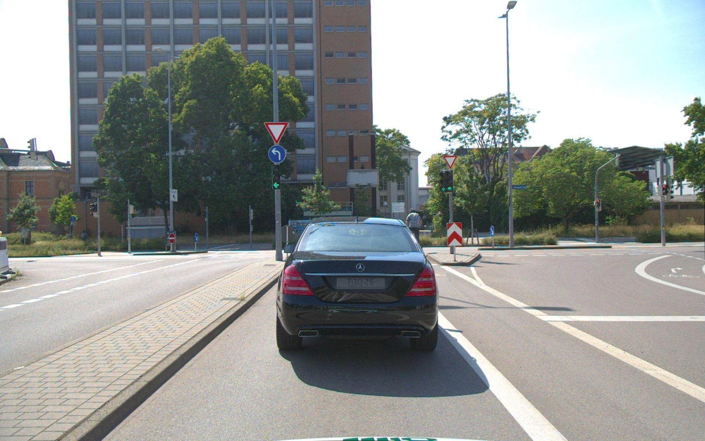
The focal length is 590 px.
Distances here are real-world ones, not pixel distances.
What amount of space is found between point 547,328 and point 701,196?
52733 millimetres

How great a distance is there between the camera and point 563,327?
8527 millimetres

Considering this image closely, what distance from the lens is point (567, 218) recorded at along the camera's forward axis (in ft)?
175

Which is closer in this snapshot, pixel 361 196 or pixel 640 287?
pixel 640 287

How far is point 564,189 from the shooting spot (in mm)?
48569

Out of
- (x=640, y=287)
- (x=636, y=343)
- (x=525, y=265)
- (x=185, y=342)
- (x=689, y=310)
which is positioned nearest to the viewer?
(x=185, y=342)

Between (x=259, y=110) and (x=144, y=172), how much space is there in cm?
1231

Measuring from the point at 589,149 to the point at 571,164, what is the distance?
185 cm

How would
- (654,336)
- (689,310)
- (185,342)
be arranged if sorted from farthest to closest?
1. (689,310)
2. (654,336)
3. (185,342)

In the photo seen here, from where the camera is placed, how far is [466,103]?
75.9 m

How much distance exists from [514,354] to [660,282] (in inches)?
372

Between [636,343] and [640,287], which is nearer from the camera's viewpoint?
[636,343]

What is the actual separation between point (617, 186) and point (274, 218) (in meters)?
35.4

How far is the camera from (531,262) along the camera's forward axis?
20.2 m

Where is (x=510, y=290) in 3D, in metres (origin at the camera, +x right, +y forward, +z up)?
(3.32, 12.98, -1.53)

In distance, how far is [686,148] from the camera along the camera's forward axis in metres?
54.4

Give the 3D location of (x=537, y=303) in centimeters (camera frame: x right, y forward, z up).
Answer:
(329, 1088, -152)

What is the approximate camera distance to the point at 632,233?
50.4 meters

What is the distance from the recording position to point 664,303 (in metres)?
11.0

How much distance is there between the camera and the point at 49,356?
6.07 meters

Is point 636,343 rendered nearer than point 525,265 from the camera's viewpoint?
Yes

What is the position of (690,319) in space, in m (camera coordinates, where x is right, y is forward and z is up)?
(5.19, 9.27, -1.53)

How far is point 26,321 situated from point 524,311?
8.07m
